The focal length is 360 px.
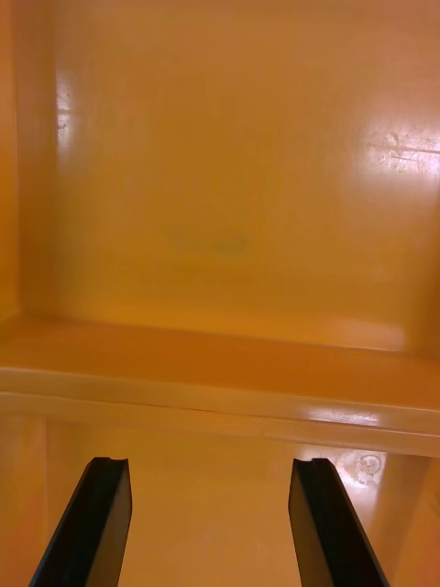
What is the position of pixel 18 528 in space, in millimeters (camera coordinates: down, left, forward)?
(177, 145, 268)

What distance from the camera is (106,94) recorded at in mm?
216

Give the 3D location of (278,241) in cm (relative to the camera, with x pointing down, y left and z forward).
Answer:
(-3.4, -4.3, 23.7)

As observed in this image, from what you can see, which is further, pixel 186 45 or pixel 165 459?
pixel 165 459

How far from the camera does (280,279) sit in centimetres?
24.4

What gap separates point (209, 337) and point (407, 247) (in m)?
0.145

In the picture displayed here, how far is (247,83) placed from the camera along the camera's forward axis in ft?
0.699

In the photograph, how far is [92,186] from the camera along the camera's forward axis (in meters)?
0.230

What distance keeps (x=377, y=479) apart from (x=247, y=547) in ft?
0.407

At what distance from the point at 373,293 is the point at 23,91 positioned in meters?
0.256

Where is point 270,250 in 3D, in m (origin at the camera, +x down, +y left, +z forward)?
(-0.028, -0.039, 0.239)

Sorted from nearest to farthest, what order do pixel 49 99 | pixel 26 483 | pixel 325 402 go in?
pixel 325 402
pixel 49 99
pixel 26 483

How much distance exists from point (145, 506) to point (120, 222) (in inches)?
9.09

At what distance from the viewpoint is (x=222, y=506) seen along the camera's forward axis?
0.295 metres

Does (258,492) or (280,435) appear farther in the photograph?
(258,492)

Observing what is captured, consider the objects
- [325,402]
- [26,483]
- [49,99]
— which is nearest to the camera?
[325,402]

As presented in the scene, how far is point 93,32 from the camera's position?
0.681ft

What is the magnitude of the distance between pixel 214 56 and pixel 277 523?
1.134 feet

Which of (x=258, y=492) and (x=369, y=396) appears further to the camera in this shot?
(x=258, y=492)

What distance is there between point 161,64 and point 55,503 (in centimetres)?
33.8

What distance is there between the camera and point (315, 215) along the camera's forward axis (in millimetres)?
232

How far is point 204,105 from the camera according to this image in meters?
0.217

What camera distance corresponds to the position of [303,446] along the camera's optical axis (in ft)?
0.912
